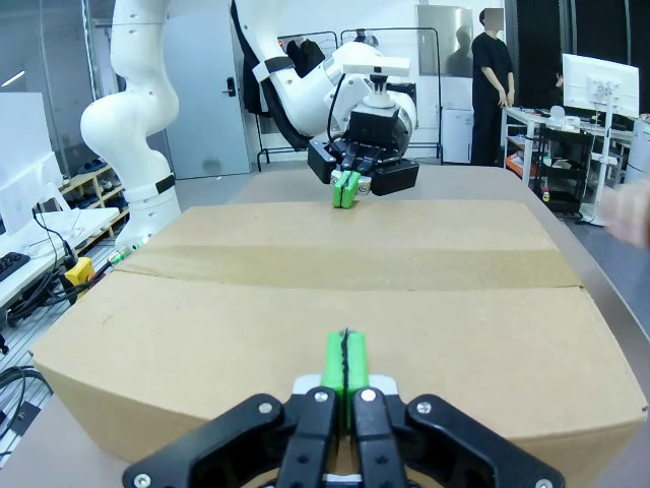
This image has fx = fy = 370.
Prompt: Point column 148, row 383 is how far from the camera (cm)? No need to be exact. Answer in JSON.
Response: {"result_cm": 16}

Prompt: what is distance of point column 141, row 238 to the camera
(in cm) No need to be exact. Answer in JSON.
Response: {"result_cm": 70}

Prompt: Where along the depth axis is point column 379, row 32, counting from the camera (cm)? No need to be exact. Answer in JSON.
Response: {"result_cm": 323}

